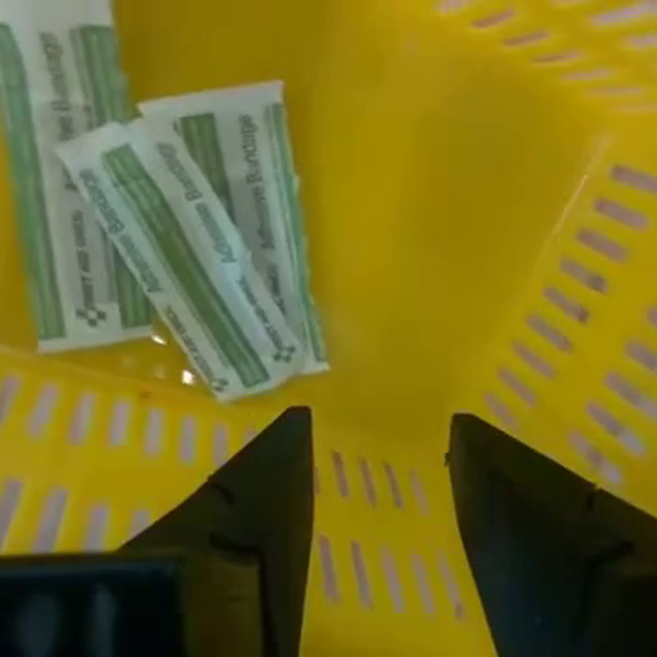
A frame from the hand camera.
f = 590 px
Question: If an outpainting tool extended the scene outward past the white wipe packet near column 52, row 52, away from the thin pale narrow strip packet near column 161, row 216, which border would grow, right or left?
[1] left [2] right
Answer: [1] left

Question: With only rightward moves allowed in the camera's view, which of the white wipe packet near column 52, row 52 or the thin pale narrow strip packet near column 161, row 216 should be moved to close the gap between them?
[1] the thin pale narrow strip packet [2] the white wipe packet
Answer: [2] the white wipe packet

